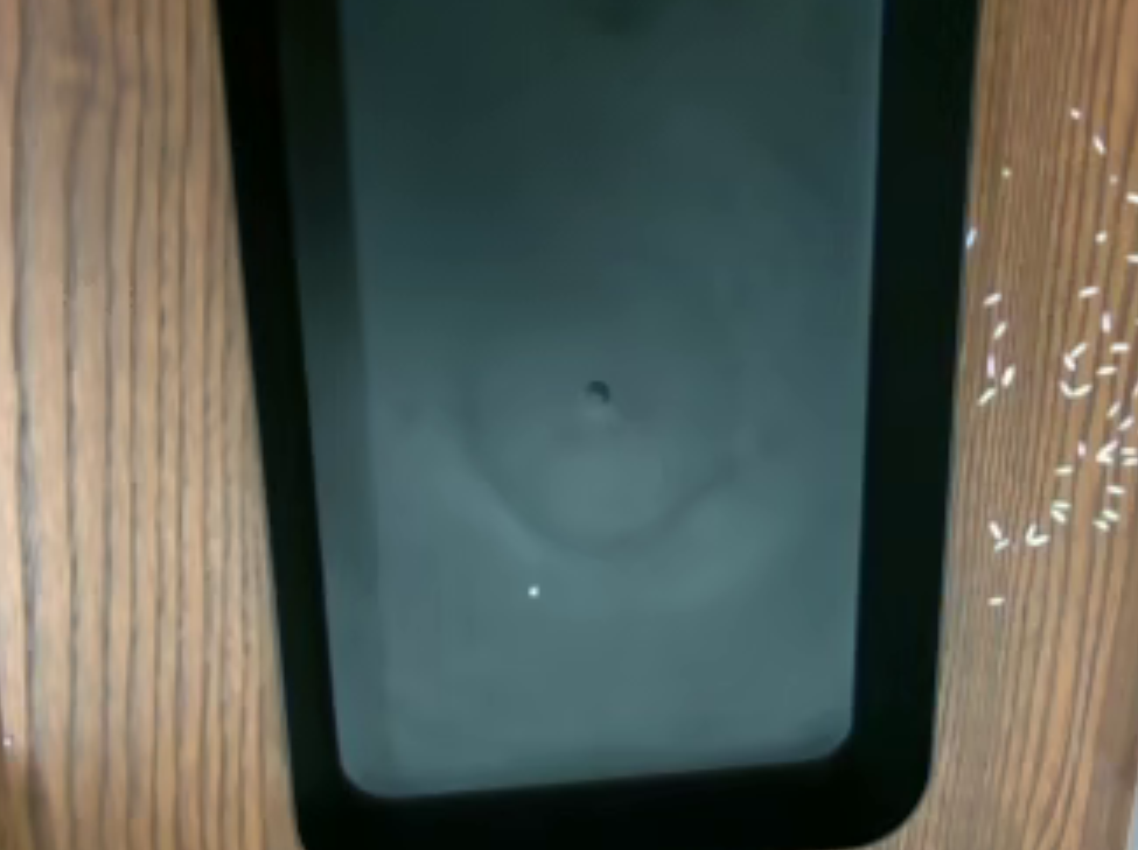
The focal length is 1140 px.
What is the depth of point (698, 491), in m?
0.347
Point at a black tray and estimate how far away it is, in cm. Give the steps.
Position in the image: (597, 134)
Edges: (257, 407), (950, 407)
Span in pixels = 950 − 257 = 693 px
Real span ≈ 20.7 cm
Depth = focal length × real span ÷ span in pixels = 1140 × 20.7 ÷ 693 = 34.1 cm
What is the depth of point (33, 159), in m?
0.295
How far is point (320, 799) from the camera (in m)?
0.350
